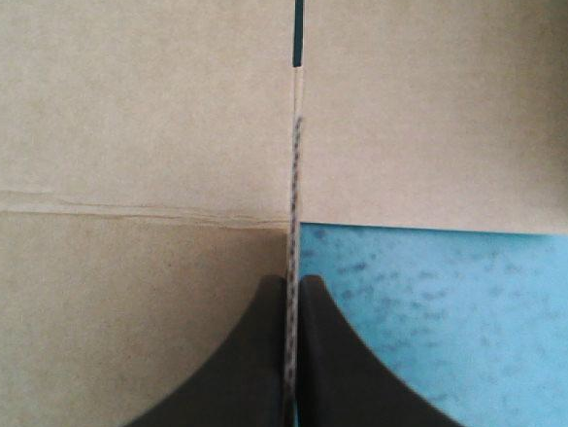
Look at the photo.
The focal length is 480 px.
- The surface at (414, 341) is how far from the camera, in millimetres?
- about 181 mm
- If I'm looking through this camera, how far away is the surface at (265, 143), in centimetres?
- about 18.3 cm
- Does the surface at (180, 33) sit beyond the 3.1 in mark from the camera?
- yes
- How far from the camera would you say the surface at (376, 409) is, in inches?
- about 2.7 in
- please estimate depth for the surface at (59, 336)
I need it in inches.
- about 7.0 in
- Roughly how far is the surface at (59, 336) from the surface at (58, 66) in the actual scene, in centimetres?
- about 10.3 cm
